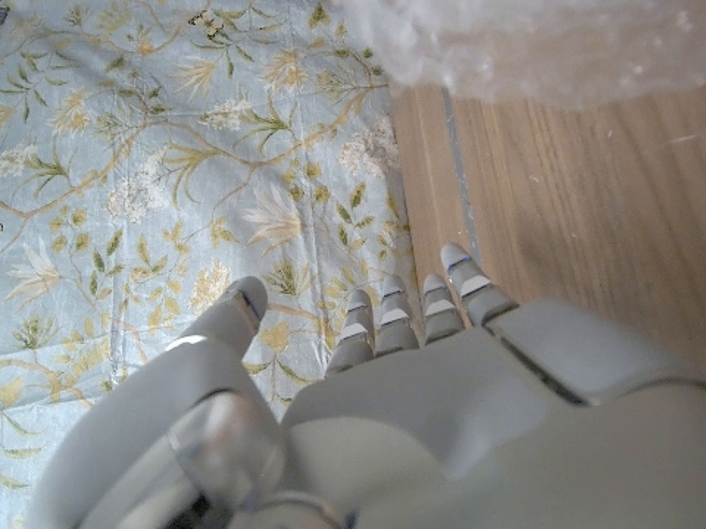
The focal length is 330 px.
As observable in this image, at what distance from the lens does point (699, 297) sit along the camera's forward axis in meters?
0.109

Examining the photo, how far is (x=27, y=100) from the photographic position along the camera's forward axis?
66.9cm

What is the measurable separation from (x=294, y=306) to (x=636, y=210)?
423 millimetres

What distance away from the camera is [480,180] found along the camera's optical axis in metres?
0.265

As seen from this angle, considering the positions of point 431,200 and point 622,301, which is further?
point 431,200

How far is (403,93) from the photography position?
19.49 inches

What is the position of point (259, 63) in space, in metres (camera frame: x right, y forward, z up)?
(-0.189, 0.660, 0.370)

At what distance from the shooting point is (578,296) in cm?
16.6

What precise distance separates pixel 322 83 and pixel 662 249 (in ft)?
2.068

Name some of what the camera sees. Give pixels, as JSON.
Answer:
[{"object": "wrap", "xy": [558, 43]}]

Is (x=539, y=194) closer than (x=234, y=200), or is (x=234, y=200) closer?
(x=539, y=194)

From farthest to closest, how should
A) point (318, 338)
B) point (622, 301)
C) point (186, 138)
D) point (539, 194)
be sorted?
1. point (186, 138)
2. point (318, 338)
3. point (539, 194)
4. point (622, 301)

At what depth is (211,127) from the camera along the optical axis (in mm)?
619

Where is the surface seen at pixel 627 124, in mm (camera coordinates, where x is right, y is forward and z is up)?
(104, 129, 49)

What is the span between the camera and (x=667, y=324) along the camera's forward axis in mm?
121

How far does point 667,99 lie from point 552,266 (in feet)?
0.290

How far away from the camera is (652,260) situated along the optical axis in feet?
0.408

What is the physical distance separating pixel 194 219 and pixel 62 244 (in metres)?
0.255
